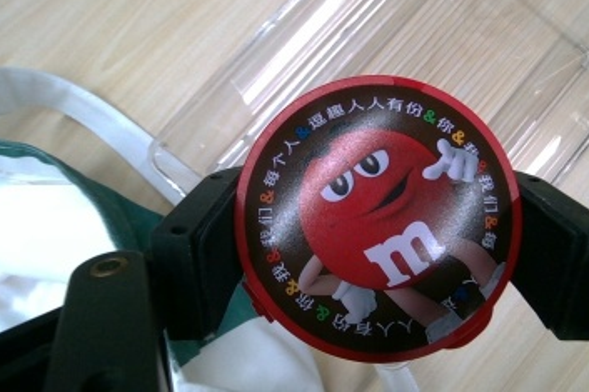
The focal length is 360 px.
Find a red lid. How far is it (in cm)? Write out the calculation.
Location: (377, 221)
Opposite edges: (377, 77), (377, 361)
Span in the image = 361 - 77 = 284 px
Actual span ≈ 6.5 cm
Distance from the camera = focal length * actual span / span in the image = 360 * 6.5 / 284 = 8.2 cm
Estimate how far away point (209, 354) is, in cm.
17.2
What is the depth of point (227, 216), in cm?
8.3
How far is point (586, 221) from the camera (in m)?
0.075
